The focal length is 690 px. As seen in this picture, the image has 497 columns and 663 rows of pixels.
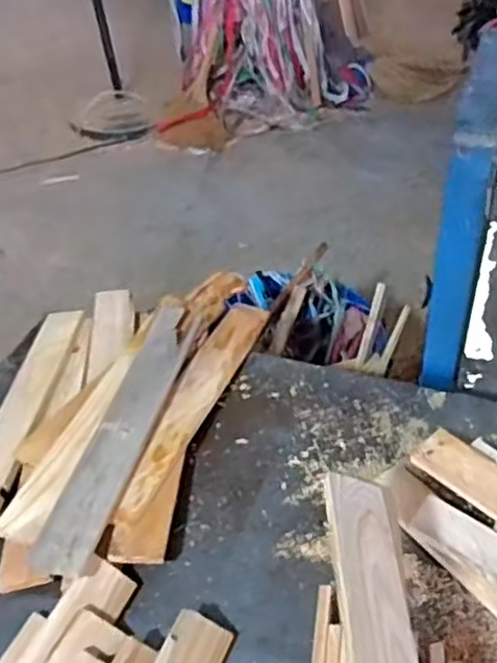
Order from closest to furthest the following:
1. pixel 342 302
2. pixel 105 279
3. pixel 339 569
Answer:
1. pixel 339 569
2. pixel 342 302
3. pixel 105 279

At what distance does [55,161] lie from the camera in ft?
9.076

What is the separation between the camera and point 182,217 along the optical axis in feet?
8.292

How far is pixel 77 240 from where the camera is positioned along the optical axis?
8.080ft

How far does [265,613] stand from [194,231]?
5.946 feet

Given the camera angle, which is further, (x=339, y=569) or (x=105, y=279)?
(x=105, y=279)

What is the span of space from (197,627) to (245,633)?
0.207 ft

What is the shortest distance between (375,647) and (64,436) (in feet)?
1.868

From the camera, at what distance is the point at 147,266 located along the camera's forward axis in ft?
7.848

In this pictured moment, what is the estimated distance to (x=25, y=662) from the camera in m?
0.768

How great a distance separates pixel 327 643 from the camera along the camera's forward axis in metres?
0.702

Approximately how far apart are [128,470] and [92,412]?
4.76 inches

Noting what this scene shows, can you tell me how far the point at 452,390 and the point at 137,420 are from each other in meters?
0.484

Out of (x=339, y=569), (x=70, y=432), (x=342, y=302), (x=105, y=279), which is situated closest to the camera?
(x=339, y=569)

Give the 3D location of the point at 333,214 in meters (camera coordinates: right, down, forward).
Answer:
(0.312, -0.406, 2.472)

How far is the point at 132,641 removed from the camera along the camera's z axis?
782mm

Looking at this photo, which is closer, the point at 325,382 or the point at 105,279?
the point at 325,382

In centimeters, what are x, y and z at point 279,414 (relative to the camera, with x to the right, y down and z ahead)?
(5.1, 12.9, 105.2)

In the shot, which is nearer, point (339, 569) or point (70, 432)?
point (339, 569)

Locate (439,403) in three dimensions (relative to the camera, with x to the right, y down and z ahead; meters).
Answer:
(0.300, 0.113, 1.042)

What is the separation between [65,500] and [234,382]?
1.097 ft

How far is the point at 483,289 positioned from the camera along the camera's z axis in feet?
3.007

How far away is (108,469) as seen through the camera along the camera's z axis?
93.4 centimetres
